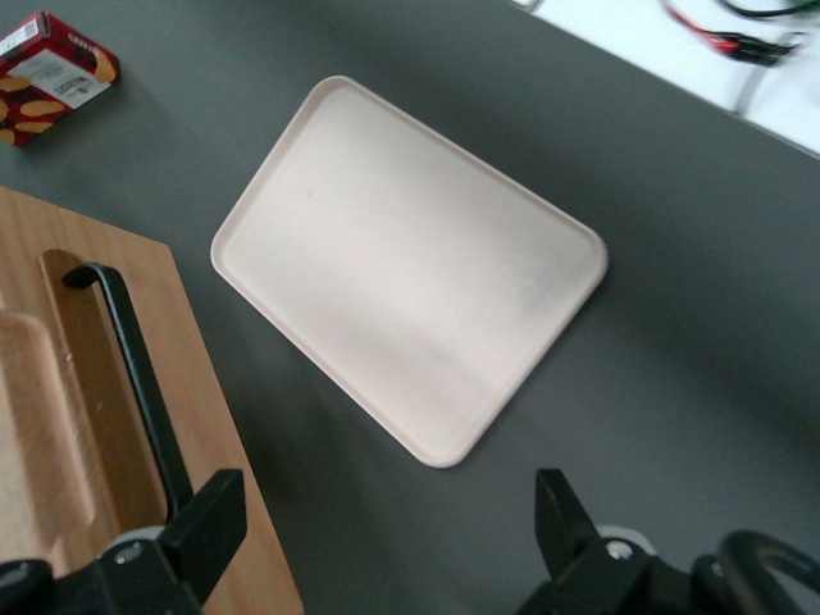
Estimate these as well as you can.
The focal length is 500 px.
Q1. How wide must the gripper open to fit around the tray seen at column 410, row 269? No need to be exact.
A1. The width of the tray seen at column 410, row 269 is 27 cm.

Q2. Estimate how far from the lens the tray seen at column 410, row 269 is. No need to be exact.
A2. Looking through the camera, the tray seen at column 410, row 269 is about 51 cm away.

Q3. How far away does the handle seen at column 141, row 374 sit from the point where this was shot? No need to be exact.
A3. The camera sees the handle seen at column 141, row 374 at a depth of 28 cm.

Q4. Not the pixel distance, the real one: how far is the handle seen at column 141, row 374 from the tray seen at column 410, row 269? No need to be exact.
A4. The actual distance between the handle seen at column 141, row 374 and the tray seen at column 410, row 269 is close to 29 cm.

